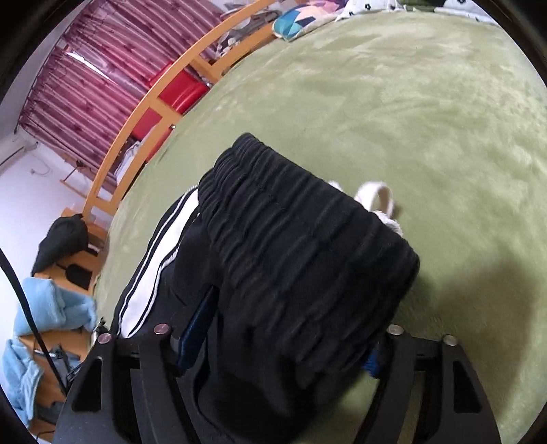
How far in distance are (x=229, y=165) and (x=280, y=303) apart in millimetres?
76

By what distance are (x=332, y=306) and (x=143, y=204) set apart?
2.321 feet

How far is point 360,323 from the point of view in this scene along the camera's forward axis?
6.4 cm

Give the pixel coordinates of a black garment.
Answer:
(62,239)

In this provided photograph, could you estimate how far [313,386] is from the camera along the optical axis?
0.295 ft

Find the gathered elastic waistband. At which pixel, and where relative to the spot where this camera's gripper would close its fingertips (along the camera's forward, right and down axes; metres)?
(301, 232), offset (-0.053, 0.008, -0.036)

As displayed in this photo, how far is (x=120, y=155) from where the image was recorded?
5.844ft

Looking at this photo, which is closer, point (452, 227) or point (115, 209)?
point (452, 227)

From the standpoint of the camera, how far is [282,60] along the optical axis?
420 mm

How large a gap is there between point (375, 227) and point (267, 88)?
1.335 feet

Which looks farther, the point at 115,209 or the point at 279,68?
the point at 115,209

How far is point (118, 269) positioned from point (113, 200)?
0.677 m

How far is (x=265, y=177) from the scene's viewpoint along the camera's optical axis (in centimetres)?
9.2

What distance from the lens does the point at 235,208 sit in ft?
0.311

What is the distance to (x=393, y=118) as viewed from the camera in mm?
137

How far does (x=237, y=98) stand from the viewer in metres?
0.451

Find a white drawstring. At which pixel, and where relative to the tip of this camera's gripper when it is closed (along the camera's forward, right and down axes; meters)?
[376,195], offset (-0.027, 0.052, -0.056)

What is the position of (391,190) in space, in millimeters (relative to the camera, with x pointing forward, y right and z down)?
(117, 71, -26)

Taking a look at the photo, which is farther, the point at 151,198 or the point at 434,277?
the point at 151,198

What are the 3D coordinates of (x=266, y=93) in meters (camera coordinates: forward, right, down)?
(0.335, -0.020, -0.261)
